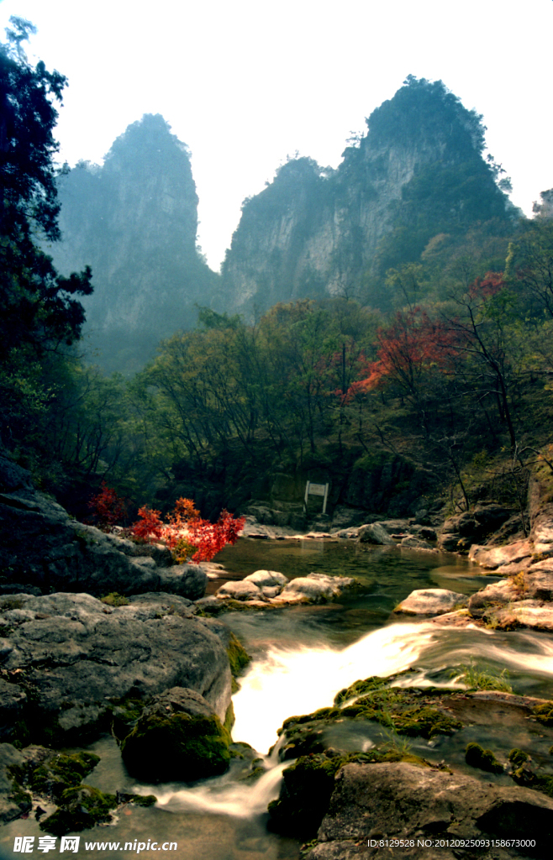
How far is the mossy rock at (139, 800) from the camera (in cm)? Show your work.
Edge pixels: (115, 796), (157, 801)
Physical size ≈ 28.7 cm
Apparent size = √((157 - 115)² + (801 - 796)²) = 42 px
Focal length ≈ 460 px
Depth = focal length · physical size / apparent size = 460 · 28.7 / 42 = 314.3 cm
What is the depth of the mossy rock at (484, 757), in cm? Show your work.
Edge pixels: (465, 750), (503, 769)
Physical size ≈ 28.7 cm
Apparent size = √((503 - 465)² + (769 - 750)²) = 42 px
Depth = focal length · physical size / apparent size = 460 · 28.7 / 42 = 314.3 cm
